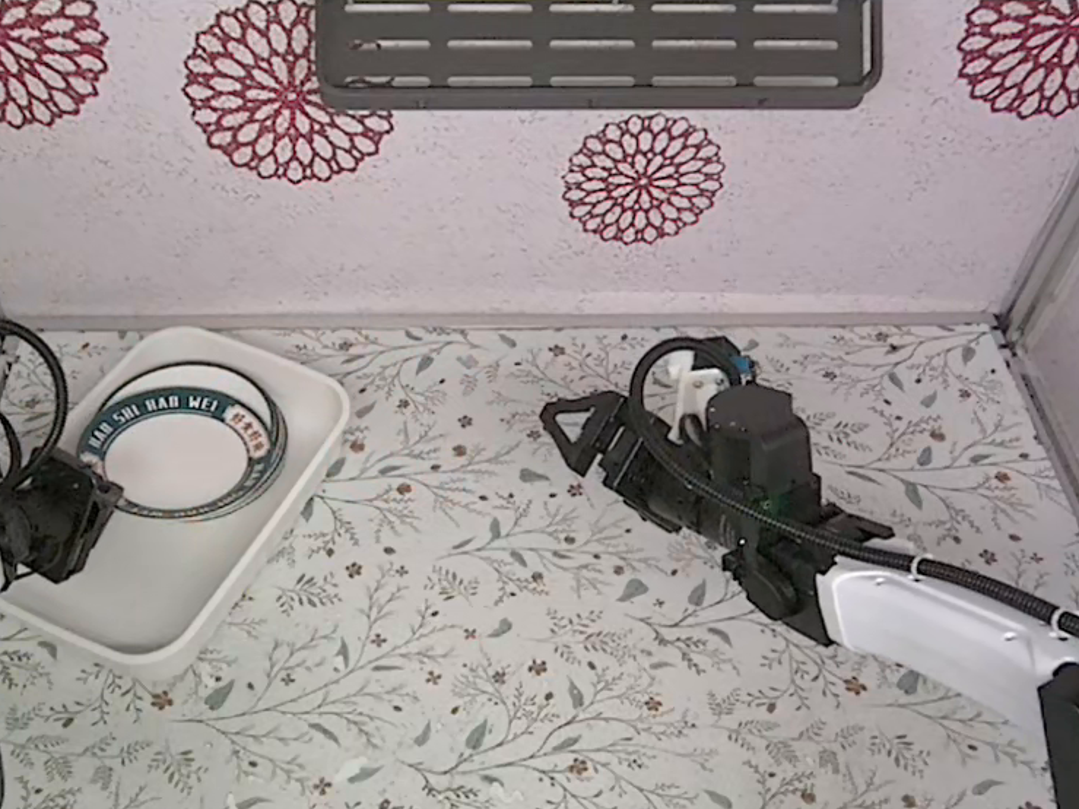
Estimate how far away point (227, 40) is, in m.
1.024
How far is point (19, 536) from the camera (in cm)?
78.2
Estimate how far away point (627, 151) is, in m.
1.132
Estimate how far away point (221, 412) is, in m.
1.088
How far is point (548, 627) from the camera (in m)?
0.998
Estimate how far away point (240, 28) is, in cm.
101.1
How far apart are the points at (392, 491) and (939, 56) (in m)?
0.679
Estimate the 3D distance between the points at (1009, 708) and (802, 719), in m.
0.408
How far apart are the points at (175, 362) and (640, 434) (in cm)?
54.6
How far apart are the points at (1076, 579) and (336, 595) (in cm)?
70.2
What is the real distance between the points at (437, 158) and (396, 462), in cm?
31.8
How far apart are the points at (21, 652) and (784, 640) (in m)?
0.691
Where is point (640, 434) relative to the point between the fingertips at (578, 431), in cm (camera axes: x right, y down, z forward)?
3.3, 0.2, -10.6
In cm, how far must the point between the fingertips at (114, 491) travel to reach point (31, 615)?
13.4
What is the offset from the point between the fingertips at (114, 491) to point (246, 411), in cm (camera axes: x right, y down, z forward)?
10.3, -7.5, 9.0
